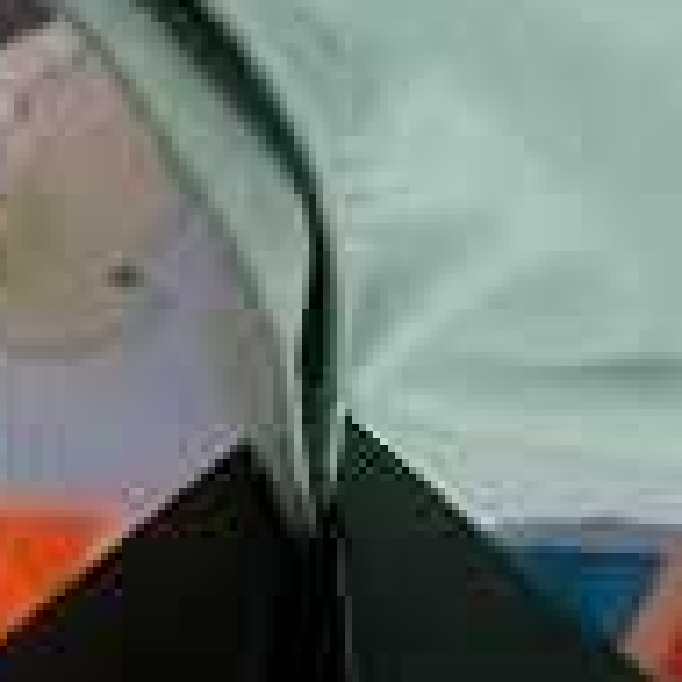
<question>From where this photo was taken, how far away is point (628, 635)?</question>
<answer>38.0 cm</answer>
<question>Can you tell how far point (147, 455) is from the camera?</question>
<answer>27.1 cm</answer>
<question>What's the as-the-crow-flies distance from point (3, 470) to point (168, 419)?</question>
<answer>2.8 cm</answer>
